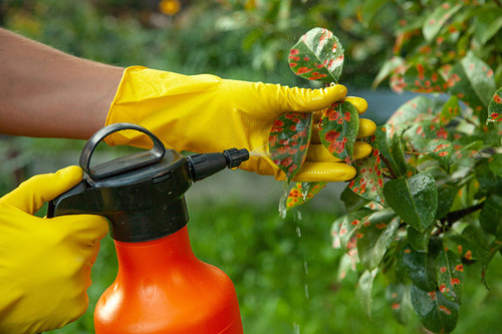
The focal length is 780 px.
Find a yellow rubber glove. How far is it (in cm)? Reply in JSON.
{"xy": [223, 116], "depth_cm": 87.2}
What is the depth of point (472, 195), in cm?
94.4
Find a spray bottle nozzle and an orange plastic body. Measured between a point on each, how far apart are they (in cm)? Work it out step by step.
Spray bottle nozzle: at (215, 162), depth ≈ 74.4 cm
Orange plastic body: at (167, 292), depth ≈ 72.8 cm
Offset in the image plane ≈ 12.9 cm
Depth offset = 74.4 − 72.8 = 1.6 cm
Straight-line distance = √(offset in the image plane² + depth offset²) = √(12.9² + 1.6²) = 13.0 cm
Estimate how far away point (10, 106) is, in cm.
98.5
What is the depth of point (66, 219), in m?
0.725
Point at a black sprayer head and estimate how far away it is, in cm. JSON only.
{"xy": [140, 188], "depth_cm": 69.3}
